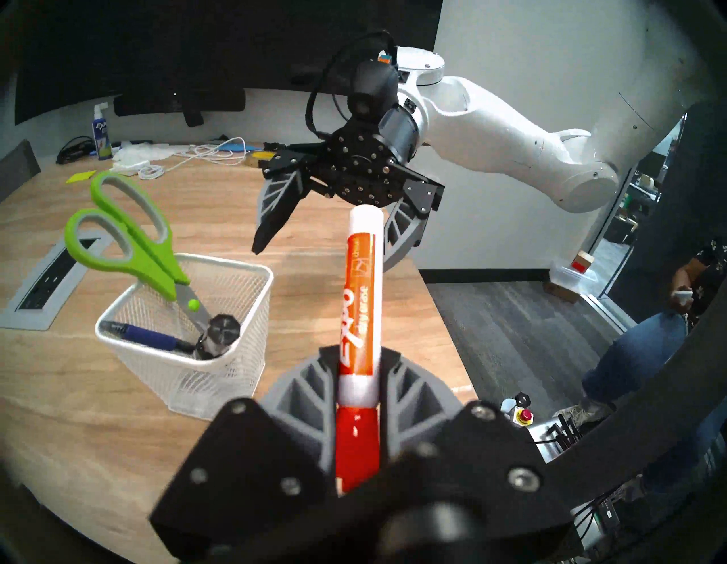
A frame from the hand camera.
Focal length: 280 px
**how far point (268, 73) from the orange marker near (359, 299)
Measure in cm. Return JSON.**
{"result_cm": 101.8}

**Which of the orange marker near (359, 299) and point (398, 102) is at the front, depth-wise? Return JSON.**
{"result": "orange marker near (359, 299)"}

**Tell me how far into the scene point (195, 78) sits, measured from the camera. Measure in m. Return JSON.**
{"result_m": 0.765}

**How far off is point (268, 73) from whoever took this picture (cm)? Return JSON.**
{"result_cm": 81.3}

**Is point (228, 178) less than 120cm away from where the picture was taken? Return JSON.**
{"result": true}

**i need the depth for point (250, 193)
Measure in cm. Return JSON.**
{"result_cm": 61.6}

